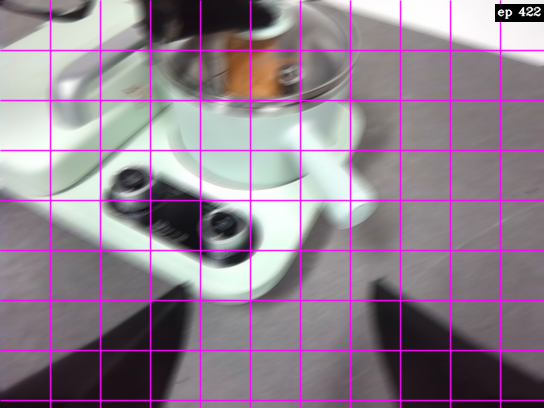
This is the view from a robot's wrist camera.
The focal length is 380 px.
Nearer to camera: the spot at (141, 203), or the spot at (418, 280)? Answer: Looks like the spot at (141, 203).
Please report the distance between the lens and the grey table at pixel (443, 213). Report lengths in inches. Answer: 15.8 inches, roughly.
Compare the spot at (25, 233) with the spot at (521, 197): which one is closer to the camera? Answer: The spot at (25, 233) is nearer.
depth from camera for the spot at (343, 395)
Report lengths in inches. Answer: It's 11.3 inches away.
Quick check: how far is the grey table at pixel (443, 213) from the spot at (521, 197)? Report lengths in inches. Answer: Straight line: 3.9 inches.
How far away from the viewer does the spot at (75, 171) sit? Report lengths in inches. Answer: Roughly 12.4 inches.
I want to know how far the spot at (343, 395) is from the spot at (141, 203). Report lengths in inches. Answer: I'd say 8.4 inches.
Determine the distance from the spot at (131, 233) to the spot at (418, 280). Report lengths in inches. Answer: My estimate is 10.0 inches.
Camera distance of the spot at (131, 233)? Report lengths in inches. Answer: The depth is 11.8 inches.
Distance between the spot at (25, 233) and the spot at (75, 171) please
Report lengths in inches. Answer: Roughly 3.7 inches.
